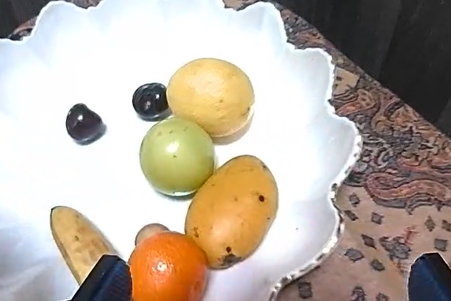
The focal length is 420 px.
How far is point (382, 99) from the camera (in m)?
0.350
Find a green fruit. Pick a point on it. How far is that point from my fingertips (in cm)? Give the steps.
Where the fingertips would meet: at (272, 259), depth ≈ 12.9 cm
Green fruit: at (178, 150), depth ≈ 24.6 cm
Ahead = object depth - fingertip depth = 24.6 - 12.9 = 11.7 cm
Right of the fingertips ≈ -5.5 cm
Down from the fingertips ≈ -3.2 cm
Total distance = √(ahead² + right² + down²) = √(11.7² + (-5.5)² + (-3.2)²) = 13.3 cm
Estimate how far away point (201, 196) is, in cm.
23.7
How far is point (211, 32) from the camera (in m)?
0.313
